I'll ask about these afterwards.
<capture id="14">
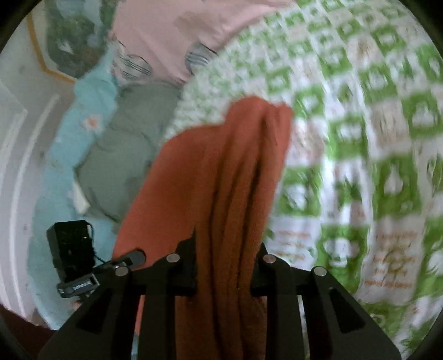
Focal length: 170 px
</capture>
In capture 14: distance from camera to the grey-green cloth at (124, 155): 49.2 centimetres
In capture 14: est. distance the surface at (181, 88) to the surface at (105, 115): 35.1 centimetres
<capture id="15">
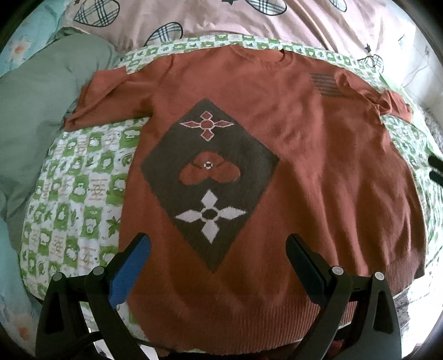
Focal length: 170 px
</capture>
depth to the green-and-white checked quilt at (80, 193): 19.4 centimetres
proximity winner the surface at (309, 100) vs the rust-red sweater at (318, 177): the rust-red sweater at (318, 177)
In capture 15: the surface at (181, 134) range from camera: 22.4 centimetres
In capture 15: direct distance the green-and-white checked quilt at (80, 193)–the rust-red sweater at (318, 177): 33.7 centimetres
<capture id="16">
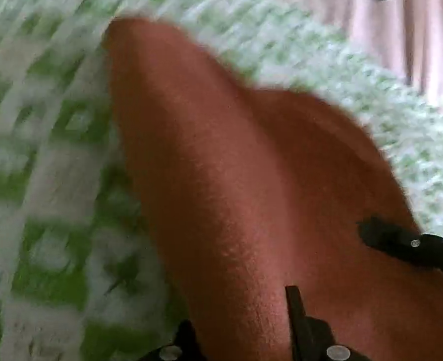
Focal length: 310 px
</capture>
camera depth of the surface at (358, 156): 22.5 centimetres
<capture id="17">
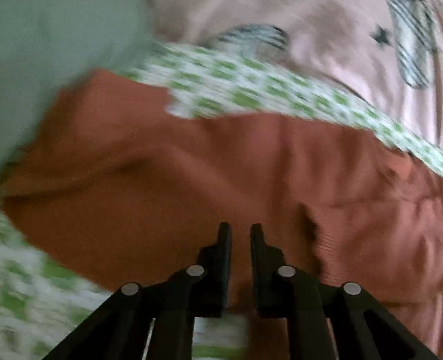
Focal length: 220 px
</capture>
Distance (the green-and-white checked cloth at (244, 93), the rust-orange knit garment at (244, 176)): 14.2 centimetres
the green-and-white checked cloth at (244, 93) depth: 27.6 centimetres
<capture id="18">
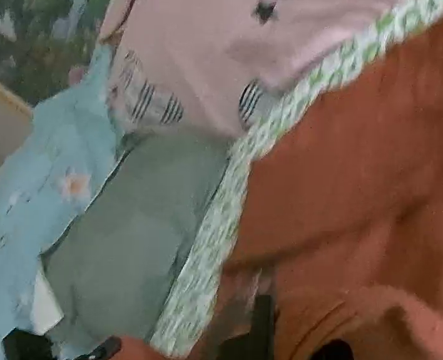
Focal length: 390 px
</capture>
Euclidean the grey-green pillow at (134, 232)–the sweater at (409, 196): 62.2 centimetres
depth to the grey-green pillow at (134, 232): 80.9 centimetres
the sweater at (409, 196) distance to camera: 30.3 centimetres
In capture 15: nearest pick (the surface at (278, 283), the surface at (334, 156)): the surface at (278, 283)
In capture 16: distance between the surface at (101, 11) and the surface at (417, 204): 43.0 centimetres
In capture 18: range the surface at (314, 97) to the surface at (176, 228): 40.7 centimetres
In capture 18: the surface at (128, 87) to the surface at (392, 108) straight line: 68.5 centimetres
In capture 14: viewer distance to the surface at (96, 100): 52.2 centimetres
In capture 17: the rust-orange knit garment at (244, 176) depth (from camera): 19.4 centimetres
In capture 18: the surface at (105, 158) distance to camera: 99.6 centimetres
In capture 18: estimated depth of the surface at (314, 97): 61.8 centimetres
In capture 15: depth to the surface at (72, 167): 21.7 centimetres
